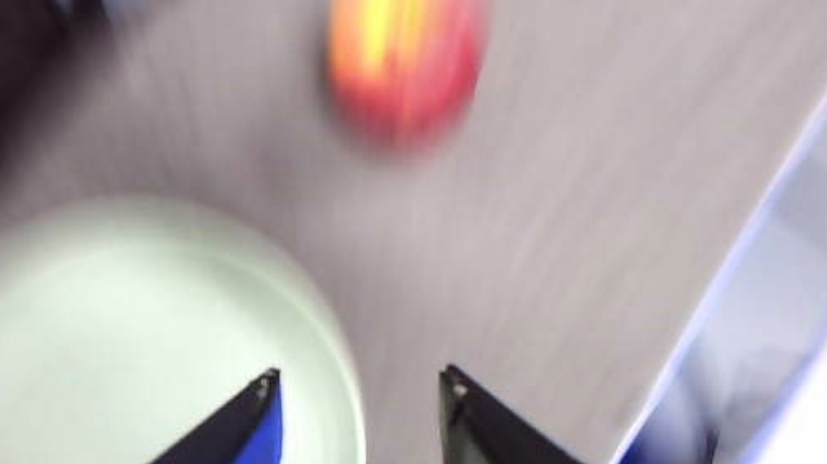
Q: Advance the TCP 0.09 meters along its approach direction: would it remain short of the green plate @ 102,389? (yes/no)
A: Yes
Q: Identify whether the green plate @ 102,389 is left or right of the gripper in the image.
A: Left
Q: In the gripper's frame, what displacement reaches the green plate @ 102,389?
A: Left by 0.114 meters; down by 0.107 meters; forward by 0.175 meters
